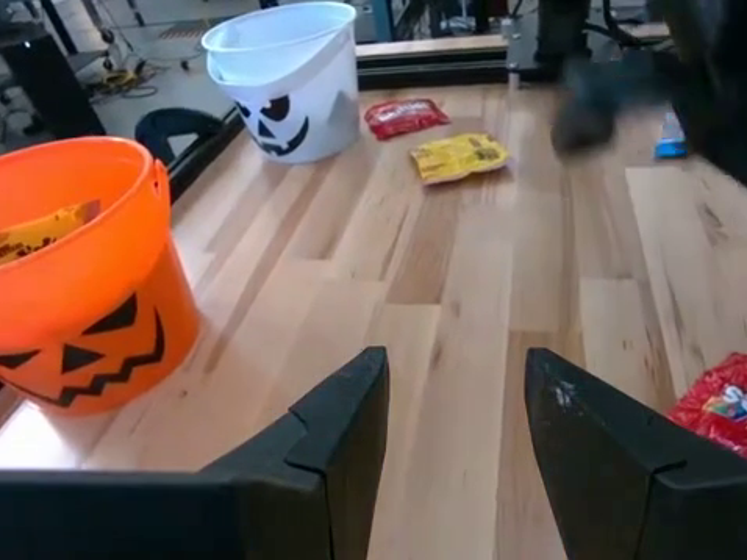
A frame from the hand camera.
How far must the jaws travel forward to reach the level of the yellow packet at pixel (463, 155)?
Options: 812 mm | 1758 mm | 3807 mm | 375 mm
375 mm
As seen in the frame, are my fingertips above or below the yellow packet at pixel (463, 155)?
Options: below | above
below
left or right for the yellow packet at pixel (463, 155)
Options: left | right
right
